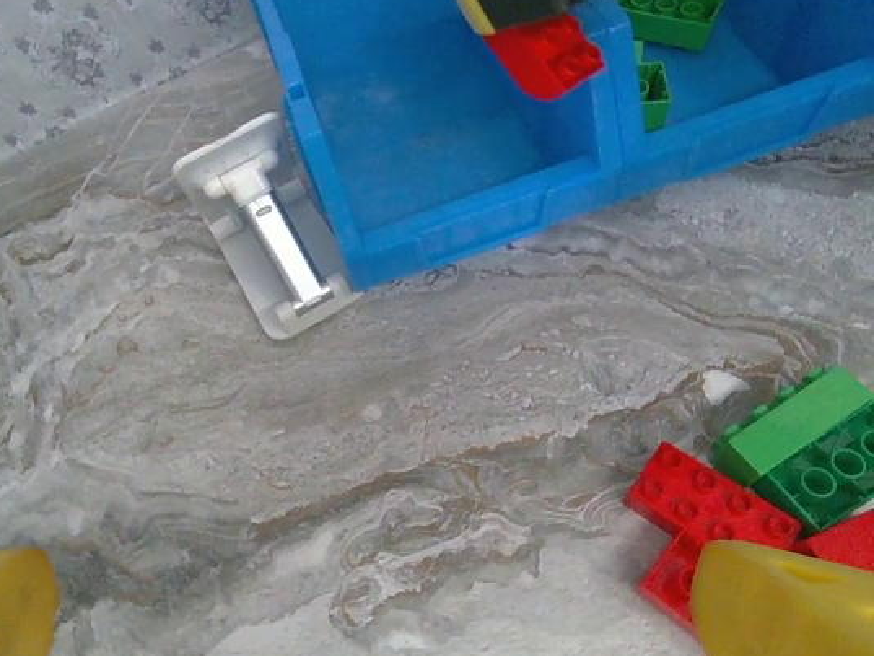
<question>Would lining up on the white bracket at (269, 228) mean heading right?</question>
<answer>No.</answer>
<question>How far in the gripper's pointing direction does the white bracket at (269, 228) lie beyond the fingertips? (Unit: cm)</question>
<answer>About 27.6 cm.</answer>
